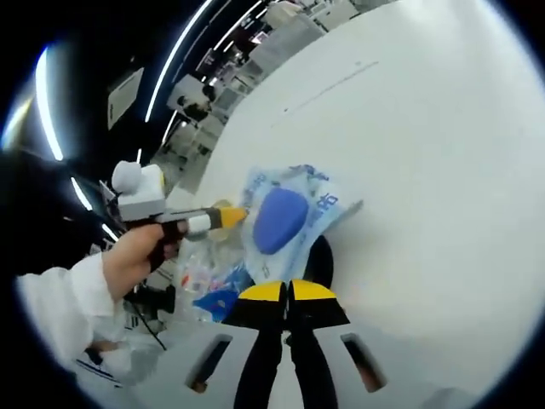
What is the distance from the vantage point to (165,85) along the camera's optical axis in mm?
3378

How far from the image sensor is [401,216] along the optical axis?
126mm

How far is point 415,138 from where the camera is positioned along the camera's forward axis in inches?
5.37

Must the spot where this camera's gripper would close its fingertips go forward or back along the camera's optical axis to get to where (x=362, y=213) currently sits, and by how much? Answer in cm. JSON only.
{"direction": "forward", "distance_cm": 2.8}

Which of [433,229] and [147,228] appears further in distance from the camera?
[147,228]

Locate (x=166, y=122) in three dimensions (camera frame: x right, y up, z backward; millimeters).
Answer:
(-3323, 2200, -4030)

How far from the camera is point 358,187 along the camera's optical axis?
0.558 ft

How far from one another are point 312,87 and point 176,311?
71.0 centimetres

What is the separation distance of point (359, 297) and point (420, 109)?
0.20m

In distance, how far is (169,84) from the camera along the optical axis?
3.45m

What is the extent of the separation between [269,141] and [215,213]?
0.689ft

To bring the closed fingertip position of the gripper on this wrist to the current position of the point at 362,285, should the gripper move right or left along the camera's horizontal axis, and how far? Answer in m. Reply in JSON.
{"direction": "right", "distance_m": 0.054}

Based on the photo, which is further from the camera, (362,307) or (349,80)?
(349,80)

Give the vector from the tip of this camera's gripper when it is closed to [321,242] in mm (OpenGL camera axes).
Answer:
(25, 15, -36)

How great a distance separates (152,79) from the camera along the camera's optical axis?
2700mm

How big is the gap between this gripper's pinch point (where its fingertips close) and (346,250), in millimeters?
53

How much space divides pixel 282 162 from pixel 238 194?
5.00 inches

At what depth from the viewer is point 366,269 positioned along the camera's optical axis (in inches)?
5.10

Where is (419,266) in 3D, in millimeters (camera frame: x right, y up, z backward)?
(101, -50, -98)

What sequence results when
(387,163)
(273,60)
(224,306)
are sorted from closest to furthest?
(387,163) → (224,306) → (273,60)

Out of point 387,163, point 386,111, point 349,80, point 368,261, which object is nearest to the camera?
point 368,261

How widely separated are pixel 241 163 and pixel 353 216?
0.34 metres

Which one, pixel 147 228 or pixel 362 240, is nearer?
pixel 362 240

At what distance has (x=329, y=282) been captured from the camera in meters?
0.15

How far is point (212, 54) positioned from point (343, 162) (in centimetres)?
362.6

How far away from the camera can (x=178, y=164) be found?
4676 mm

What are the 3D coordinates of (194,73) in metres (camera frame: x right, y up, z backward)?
(-2.418, 3.444, -3.618)
